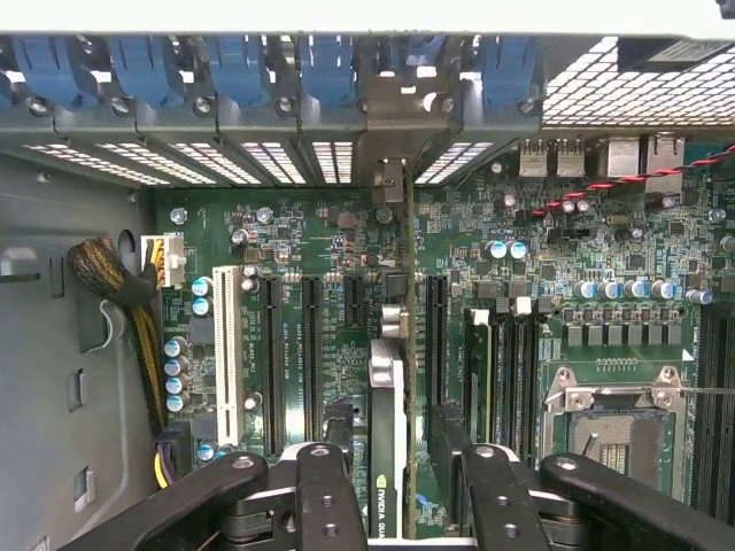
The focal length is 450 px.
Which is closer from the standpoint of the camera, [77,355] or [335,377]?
[77,355]

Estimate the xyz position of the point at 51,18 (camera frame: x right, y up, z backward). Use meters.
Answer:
(-0.050, 0.041, -0.071)

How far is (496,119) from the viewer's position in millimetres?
115

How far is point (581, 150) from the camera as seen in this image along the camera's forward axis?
0.208 m

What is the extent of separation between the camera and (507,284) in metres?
0.225

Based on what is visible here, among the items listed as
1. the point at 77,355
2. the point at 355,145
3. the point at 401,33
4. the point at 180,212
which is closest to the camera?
the point at 401,33

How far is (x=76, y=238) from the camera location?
0.543 ft

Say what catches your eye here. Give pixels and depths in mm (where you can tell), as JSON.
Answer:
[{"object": "gpu", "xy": [388, 459]}, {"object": "processor socket", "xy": [609, 432], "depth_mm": 233}, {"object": "green motherboard", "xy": [299, 230], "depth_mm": 222}]

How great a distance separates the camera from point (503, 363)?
228 mm

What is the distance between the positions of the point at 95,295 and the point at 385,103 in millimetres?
136

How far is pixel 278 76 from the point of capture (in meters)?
0.109

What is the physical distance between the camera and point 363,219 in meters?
0.223

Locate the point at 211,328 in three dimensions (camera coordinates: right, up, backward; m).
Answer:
(-0.075, -0.023, -0.219)

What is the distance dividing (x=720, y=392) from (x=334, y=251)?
0.687ft

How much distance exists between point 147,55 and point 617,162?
0.187 m

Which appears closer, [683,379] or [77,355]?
[77,355]

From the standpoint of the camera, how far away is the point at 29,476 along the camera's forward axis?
0.463ft

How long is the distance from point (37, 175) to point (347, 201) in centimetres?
12.4
